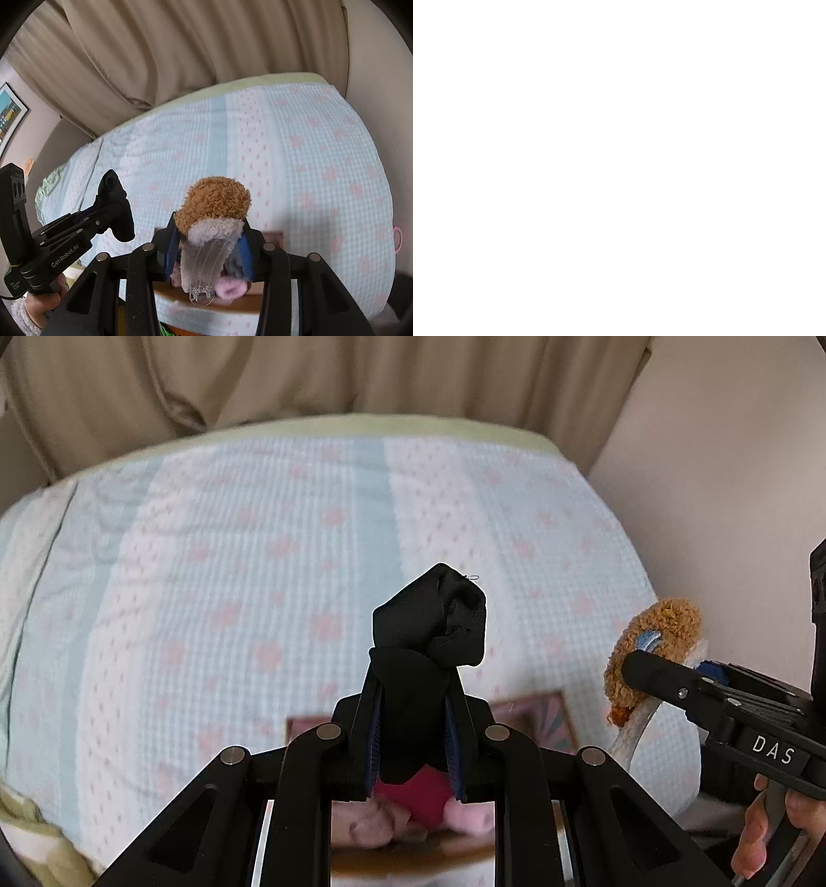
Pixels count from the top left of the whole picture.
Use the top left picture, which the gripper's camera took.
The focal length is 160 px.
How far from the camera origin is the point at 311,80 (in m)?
0.540

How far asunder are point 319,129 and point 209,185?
1.696ft

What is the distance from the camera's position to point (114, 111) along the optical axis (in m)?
1.003

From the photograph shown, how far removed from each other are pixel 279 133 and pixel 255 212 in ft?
0.900

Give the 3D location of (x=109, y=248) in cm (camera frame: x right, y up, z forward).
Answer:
(-41.2, -30.9, 53.1)

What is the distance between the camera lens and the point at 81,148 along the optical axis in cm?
102.5

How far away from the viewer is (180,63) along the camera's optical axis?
0.699 meters

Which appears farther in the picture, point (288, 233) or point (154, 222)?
point (154, 222)

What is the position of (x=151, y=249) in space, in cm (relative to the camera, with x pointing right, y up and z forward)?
(-2.9, -4.0, 7.5)

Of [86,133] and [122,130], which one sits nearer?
[122,130]

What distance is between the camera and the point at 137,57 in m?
0.616

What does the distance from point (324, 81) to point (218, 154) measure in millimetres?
664

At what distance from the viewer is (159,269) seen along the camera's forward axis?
0.215 ft

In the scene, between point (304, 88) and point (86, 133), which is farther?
point (86, 133)

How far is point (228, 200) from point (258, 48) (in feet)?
2.752

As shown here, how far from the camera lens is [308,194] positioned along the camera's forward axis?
1.166ft

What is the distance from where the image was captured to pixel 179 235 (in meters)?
0.101
